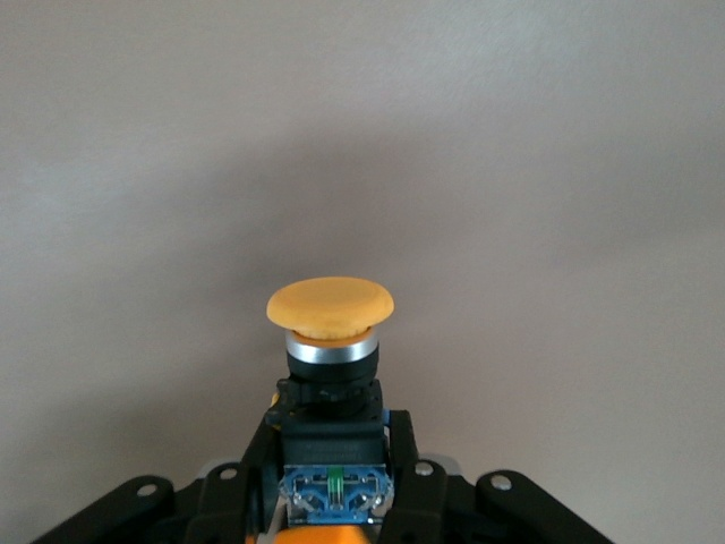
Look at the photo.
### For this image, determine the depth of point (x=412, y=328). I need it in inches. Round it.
14 inches

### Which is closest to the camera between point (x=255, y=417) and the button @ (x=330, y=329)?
the button @ (x=330, y=329)

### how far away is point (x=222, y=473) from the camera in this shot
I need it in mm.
116 millimetres

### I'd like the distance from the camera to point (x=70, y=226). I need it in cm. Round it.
33 centimetres

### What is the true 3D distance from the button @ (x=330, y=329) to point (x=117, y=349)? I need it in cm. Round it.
32 centimetres

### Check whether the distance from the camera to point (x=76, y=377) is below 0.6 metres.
yes

